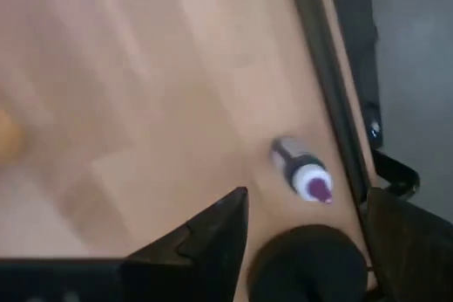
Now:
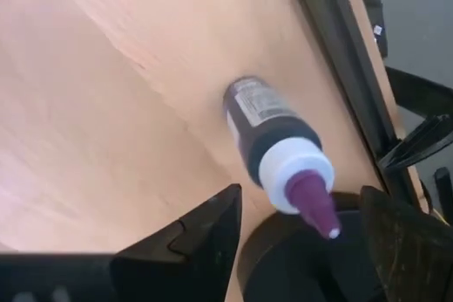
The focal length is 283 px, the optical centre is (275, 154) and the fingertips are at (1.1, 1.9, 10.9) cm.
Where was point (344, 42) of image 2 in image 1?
[345, 127]
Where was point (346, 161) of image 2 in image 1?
[338, 203]
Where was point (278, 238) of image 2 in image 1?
[278, 249]
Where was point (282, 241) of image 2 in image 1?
[283, 250]
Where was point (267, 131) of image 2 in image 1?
[298, 160]
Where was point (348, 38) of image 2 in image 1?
[347, 125]
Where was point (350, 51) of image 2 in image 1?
[349, 134]
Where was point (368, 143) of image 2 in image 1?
[354, 193]
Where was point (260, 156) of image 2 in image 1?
[293, 173]
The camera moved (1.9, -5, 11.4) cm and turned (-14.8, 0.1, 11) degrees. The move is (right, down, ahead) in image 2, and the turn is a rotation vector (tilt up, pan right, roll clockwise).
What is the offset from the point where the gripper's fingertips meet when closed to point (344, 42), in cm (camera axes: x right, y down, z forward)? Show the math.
In image 1: (345, 127)
Lens distortion: small
Corrected for the turn = (345, 127) rotated by (14.8, -0.1, -11) degrees = (335, 36)
Disparity in x = 335 - 344 = -9 px, too small to triangulate
Depth ≈ 16.6 cm
Right of the camera = (x - centre x) × depth / focal length = (344 - 275) × 16.6 / 283 = 4.0 cm
Down from the camera = (y - centre y) × depth / focal length = (42 - 154) × 16.6 / 283 = -6.6 cm
From the fingertips = (right, down, depth) - fingertips = (4.0, -6.6, 16.6) - (1.1, 1.9, 10.9) = (2.9, -8.5, 5.7) cm
Between the fingers? no
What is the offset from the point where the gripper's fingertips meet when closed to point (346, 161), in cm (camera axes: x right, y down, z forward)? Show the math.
In image 1: (338, 203)
Lens distortion: small
Corrected for the turn = (338, 203) rotated by (14.8, -0.1, -11) degrees = (338, 117)
Disparity in y = 117 - 161 = -44 px
Pixels from centre = 117 - 154 = -37 px
Depth = (focal length × move down - pixels from centre × move ahead) / disparity = (283 × (-5) - (-37) × 11.4) / (-44) = (-1415 - (-421.8)) / (-44) = -993.2 / (-44) = 22.6 cm
Right of the camera = (x - centre x) × depth / focal length = (346 - 275) × 22.6 / 283 = 5.7 cm
Down from the camera = (y - centre y) × depth / focal length = (161 - 154) × 22.6 / 283 = 0.6 cm
From the fingertips = (right, down, depth) - fingertips = (5.7, 0.6, 22.6) - (1.1, 1.9, 10.9) = (4.6, -1.3, 11.7) cm
Between the fingers? no
